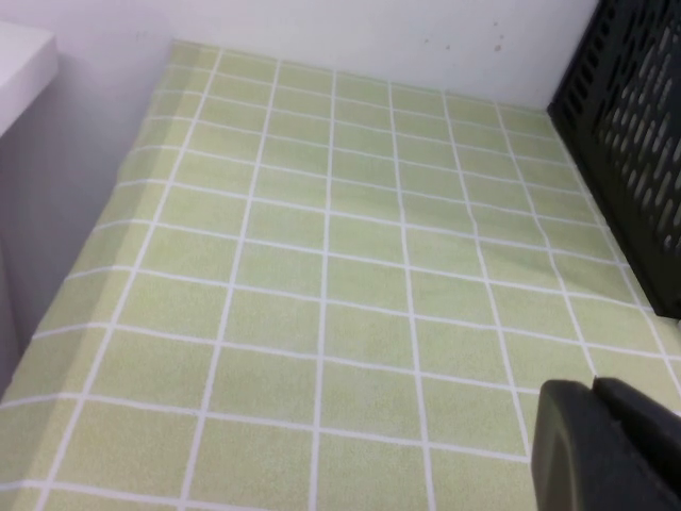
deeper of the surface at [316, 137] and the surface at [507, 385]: the surface at [316, 137]
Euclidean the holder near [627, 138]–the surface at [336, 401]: 30.3cm
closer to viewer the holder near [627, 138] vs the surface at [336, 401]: the surface at [336, 401]
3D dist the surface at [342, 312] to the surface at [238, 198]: 10.7cm
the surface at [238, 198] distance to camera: 39.1cm
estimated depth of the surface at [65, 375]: 27.1cm
